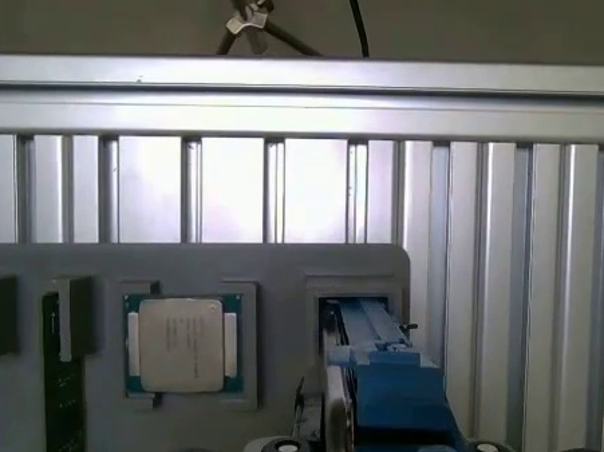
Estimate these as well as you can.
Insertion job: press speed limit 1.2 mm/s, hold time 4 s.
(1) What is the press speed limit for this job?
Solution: The press speed limit is 1.2 mm/s.
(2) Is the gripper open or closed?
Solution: I can't tell for sure, because the gripper's fingertips aren't clearly visible.
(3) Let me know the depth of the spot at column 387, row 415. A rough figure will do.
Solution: 11 centimetres
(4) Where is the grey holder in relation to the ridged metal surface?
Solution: The grey holder is on the ridged metal surface.
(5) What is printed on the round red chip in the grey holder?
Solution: The chip is square and silver, not round and red.
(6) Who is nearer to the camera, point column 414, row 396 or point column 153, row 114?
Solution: Point column 414, row 396
